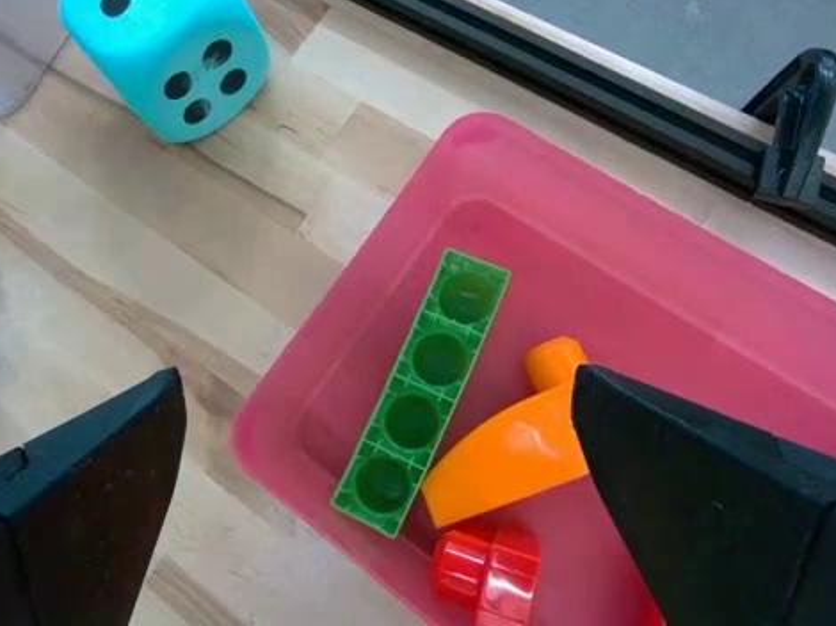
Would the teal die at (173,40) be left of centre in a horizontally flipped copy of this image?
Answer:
No
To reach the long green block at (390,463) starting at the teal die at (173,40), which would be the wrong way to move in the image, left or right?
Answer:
Left
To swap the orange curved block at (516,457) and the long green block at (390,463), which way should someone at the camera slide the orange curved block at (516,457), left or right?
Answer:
Left
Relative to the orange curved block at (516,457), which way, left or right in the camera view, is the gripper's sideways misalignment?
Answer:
Left
